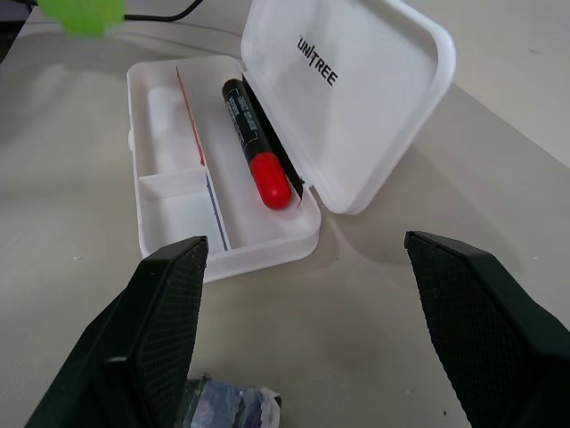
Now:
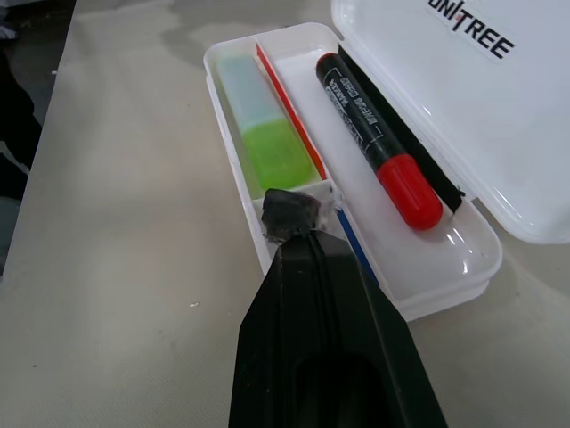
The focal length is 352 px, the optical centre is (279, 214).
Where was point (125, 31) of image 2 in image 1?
[68, 45]
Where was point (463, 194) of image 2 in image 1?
[303, 182]
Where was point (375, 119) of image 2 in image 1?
[255, 127]
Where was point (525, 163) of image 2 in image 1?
[340, 158]
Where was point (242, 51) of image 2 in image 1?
[163, 71]
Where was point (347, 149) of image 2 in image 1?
[234, 151]
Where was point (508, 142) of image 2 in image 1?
[333, 144]
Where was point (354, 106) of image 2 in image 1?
[242, 116]
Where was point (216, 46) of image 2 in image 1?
[139, 65]
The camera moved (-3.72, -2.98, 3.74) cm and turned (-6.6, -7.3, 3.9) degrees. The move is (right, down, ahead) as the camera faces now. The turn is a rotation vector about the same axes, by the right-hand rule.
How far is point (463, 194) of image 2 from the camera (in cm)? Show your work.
Match in image 1: (303, 182)
Lens distortion: small
Without the rotation = (303, 182) rotated by (6.6, 7.3, -3.9) degrees = (346, 136)
Disparity in x = 346 - 463 = -117 px
Pixels from centre = 346 - 279 = 67 px
Depth = (focal length · move right - pixels from centre · move ahead) / disparity = (352 · (-3.72) - 67 · 3.74) / (-117) = (-1309.44 - 250.58) / (-117) = -1560.02 / (-117) = 13.3 cm
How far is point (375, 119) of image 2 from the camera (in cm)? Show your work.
Match in image 1: (255, 127)
Lens distortion: small
Without the rotation = (255, 127) rotated by (6.6, 7.3, -3.9) degrees = (292, 83)
Disparity in x = 292 - 375 = -83 px
Pixels from centre = 292 - 279 = 13 px
Depth = (focal length · move right - pixels from centre · move ahead) / disparity = (352 · (-3.72) - 13 · 3.74) / (-83) = (-1309.44 - 48.62) / (-83) = -1358.06 / (-83) = 16.4 cm
